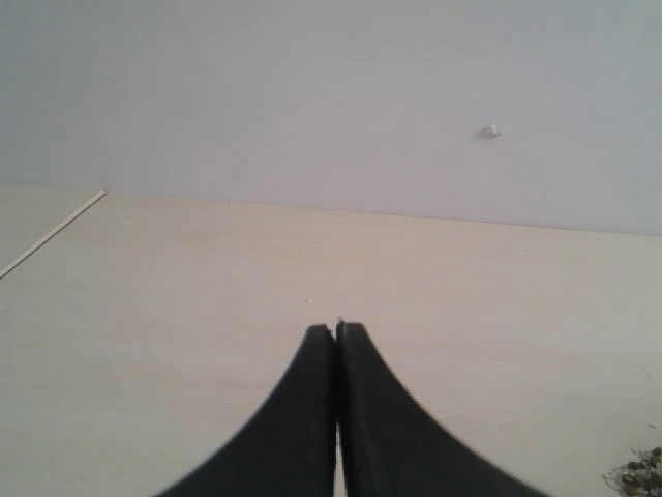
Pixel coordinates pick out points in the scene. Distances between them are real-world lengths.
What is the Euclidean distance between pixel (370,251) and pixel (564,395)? 0.263 meters
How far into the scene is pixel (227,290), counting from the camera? 0.522 meters
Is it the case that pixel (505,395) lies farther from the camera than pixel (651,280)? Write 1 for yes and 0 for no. 0
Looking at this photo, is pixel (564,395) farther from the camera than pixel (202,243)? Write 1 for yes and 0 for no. 0
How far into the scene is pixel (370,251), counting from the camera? 0.610 meters
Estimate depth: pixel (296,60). 0.604 meters
